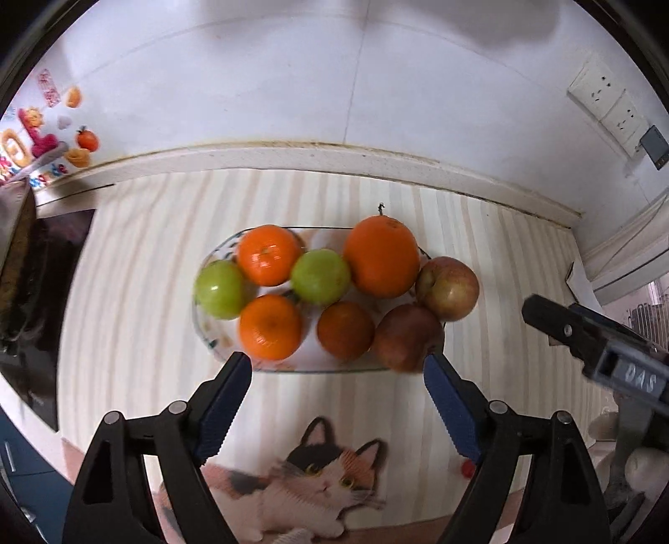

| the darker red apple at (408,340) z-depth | 206 mm |
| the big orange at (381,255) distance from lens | 230 mm |
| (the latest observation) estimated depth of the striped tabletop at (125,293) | 265 mm |
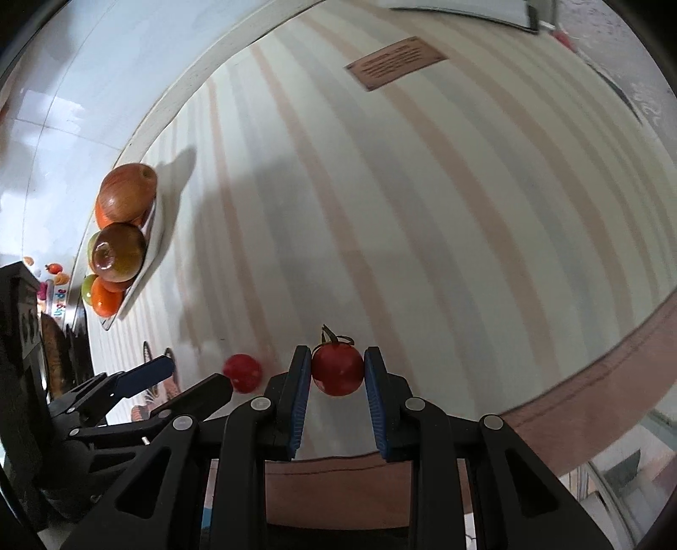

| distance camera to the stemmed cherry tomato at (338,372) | 115 mm |
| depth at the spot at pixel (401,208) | 142 mm |
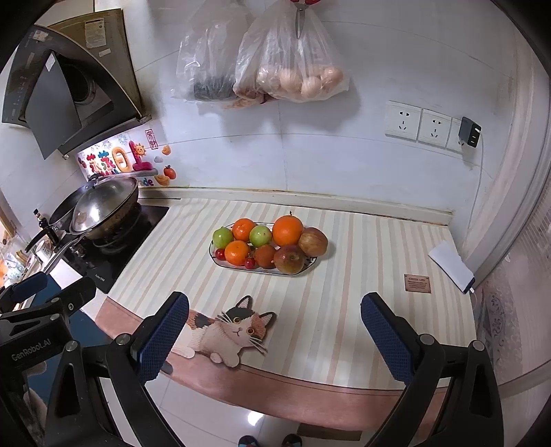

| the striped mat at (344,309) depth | 414 mm |
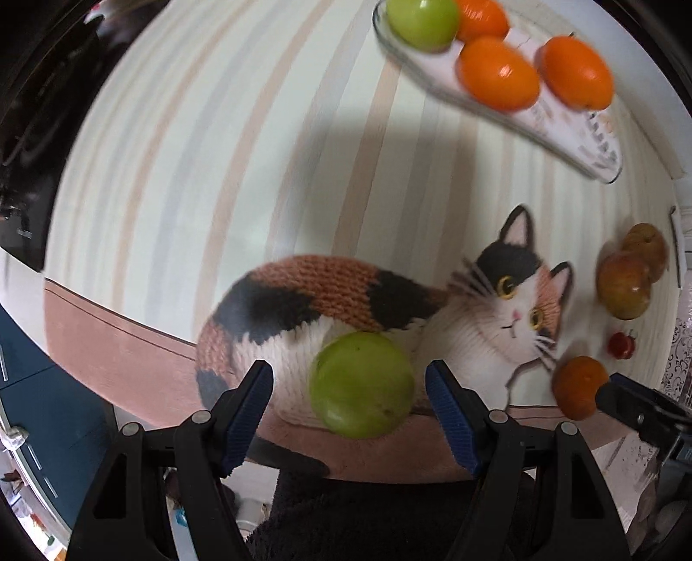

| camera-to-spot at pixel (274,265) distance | 152 mm |
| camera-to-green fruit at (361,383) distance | 108 mm |
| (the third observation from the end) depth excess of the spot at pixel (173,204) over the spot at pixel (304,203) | 78 mm |
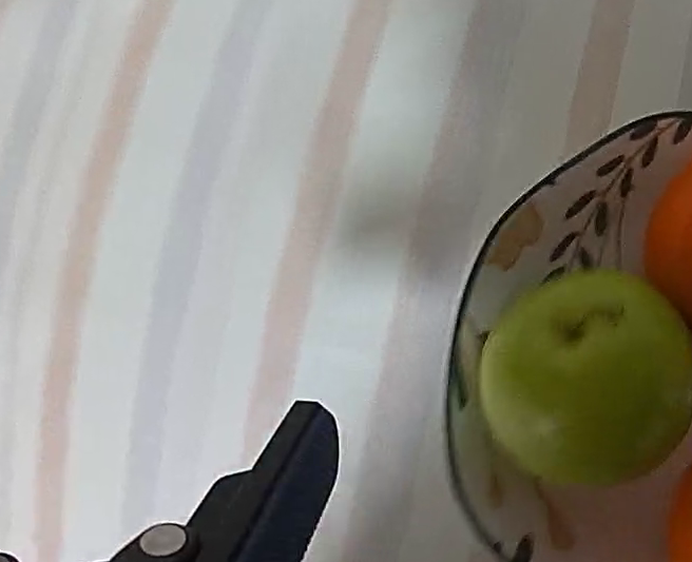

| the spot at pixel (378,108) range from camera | 205 mm |
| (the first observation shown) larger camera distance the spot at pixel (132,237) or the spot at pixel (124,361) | The spot at pixel (132,237) |
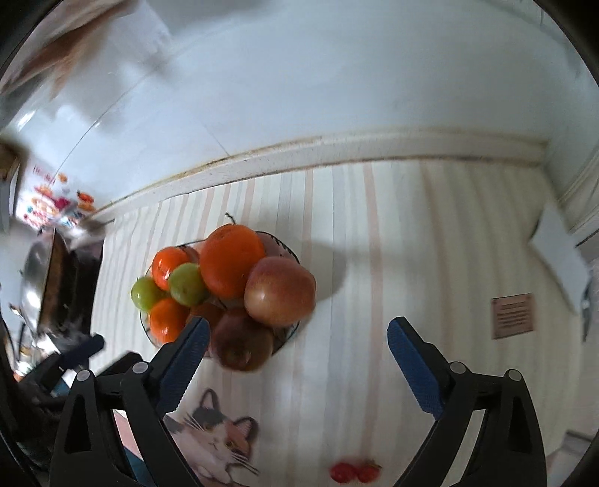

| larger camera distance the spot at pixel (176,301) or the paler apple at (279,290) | The spot at pixel (176,301) |
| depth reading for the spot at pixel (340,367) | 232 mm |
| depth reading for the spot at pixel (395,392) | 204 mm |
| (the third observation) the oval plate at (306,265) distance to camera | 471 mm |
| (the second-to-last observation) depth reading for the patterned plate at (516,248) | 172 mm |
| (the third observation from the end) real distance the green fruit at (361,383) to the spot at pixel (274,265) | 85 mm |
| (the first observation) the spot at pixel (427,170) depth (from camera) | 340 mm |
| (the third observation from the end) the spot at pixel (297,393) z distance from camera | 159 mm |
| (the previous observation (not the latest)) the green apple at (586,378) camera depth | 130 mm |
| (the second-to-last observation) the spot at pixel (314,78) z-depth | 209 mm |
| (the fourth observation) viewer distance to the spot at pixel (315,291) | 154 mm |
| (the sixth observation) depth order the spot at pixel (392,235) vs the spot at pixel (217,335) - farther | The spot at pixel (392,235) |
